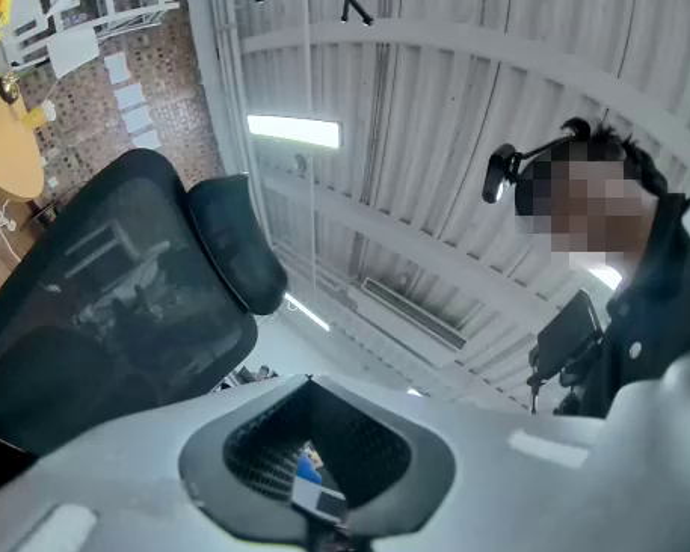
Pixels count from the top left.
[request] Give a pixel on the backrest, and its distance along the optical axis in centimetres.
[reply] 101,296, 22 cm
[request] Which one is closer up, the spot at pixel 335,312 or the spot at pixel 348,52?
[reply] The spot at pixel 348,52.
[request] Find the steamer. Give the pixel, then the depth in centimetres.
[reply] Not visible.
